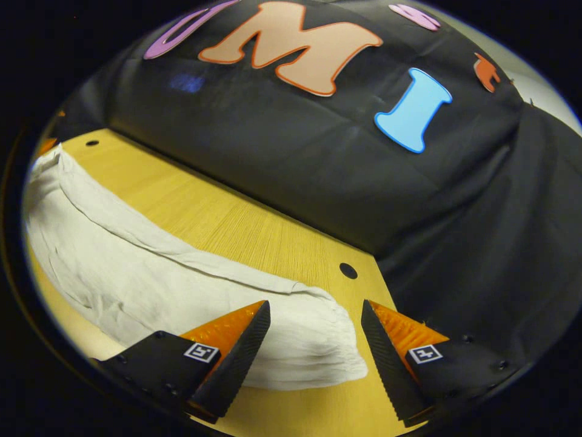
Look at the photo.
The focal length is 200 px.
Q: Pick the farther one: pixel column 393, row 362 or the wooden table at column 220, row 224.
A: the wooden table at column 220, row 224
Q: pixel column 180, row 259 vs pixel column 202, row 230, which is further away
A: pixel column 202, row 230
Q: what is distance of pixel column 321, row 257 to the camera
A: 435 mm
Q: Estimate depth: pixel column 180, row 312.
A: 170 mm
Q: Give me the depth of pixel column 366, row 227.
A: 520 mm
